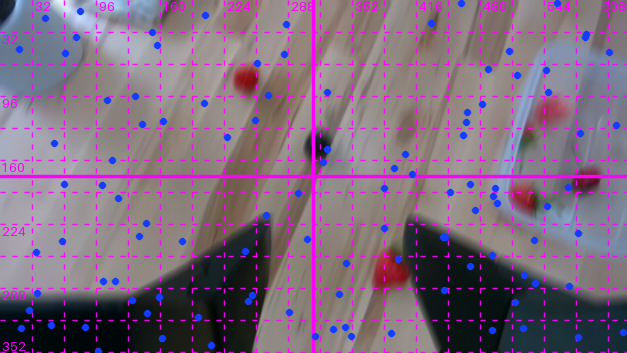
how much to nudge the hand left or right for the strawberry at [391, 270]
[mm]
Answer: right by 54 millimeters
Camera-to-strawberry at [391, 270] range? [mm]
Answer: 269 millimeters
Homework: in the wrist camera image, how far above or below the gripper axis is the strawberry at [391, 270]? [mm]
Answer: down by 109 millimeters
